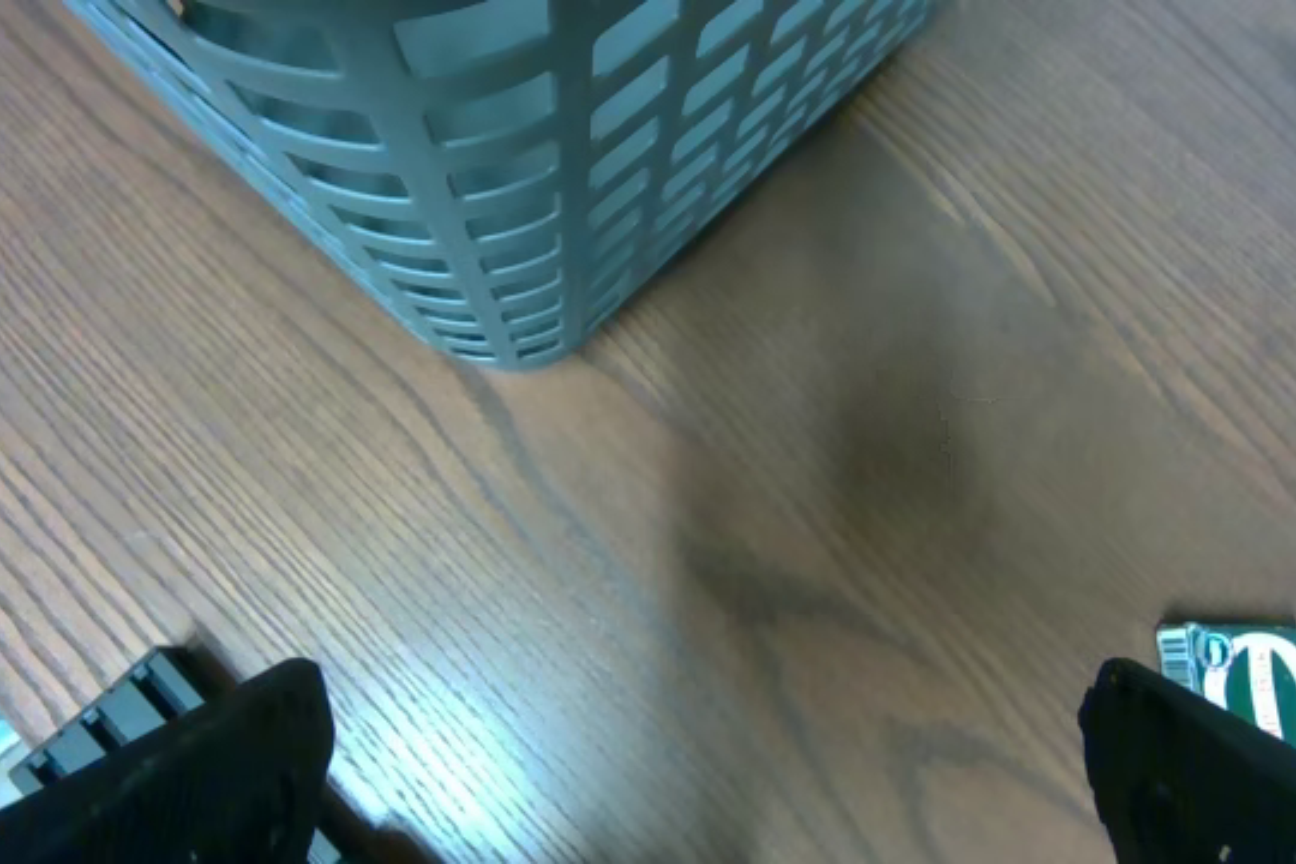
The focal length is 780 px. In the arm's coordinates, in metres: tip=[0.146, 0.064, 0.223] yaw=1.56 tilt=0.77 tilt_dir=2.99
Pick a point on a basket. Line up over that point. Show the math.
Basket: at (495, 145)
Spot straight below the gripper: (620, 688)
Offset right in the image ≈ -0.038 m
Offset up in the image ≈ 0.114 m
Image right, in the arm's axes = (cos(yaw), sin(yaw)) = (cos(1.56), sin(1.56)) = (0.011, 1.000)
Image up, in the arm's axes = (-sin(yaw), cos(yaw)) = (-1.000, 0.011)
Move = offset right × image right + offset up × image up = -0.038 × (0.011, 1.000) + 0.114 × (-1.000, 0.011) = (-0.114, -0.037) m
New position = tip + move = (0.146, 0.064) + (-0.114, -0.037) = (0.032, 0.027) m
Length of the move = √((-0.114)² + (-0.037)²) = 0.120 m
Lined up before the move (within 0.02 m)? 0.120 ≥ 0.02, so no
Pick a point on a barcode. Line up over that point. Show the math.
Barcode: at (1172, 639)
Spot straight below the gripper: (620, 688)
Offset right in the image ≈ 0.244 m
Offset up in the image ≈ 0.022 m
Image right, in the arm's axes = (cos(yaw), sin(yaw)) = (cos(1.56), sin(1.56)) = (0.011, 1.000)
Image up, in the arm's axes = (-sin(yaw), cos(yaw)) = (-1.000, 0.011)
Move = offset right × image right + offset up × image up = 0.244 × (0.011, 1.000) + 0.022 × (-1.000, 0.011) = (-0.019, 0.244) m
New position = tip + move = (0.146, 0.064) + (-0.019, 0.244) = (0.127, 0.308) m
Length of the move = √((-0.019)² + 0.244²) = 0.245 m
Lined up before the move (within 0.02 m)? 0.245 ≥ 0.02, so no
